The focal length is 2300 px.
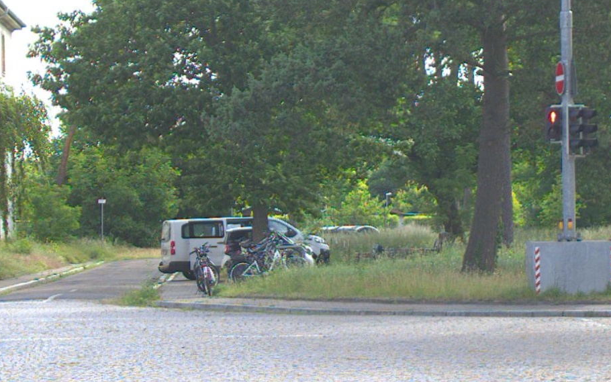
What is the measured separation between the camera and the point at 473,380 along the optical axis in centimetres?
2203

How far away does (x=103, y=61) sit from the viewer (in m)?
60.8

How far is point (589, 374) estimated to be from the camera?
23.1 m

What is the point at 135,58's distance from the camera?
60.9 meters

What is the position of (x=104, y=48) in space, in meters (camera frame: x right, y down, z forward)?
(-5.33, -3.77, 60.95)

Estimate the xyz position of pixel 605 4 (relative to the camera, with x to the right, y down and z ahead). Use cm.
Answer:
(565, -349, 4371)

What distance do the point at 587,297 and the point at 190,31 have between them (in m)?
20.6

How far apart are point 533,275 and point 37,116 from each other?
88.1ft

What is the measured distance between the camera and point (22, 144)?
70632 millimetres

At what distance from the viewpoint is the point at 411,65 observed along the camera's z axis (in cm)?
4473

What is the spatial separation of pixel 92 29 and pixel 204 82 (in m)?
3.60

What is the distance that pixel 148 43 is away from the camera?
61.7 metres

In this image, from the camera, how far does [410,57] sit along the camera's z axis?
4461cm

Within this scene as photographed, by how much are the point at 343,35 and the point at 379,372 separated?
2571 cm

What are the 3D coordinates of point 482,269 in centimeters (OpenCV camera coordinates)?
(375, 166, 4883)

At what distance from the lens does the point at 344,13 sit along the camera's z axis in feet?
159
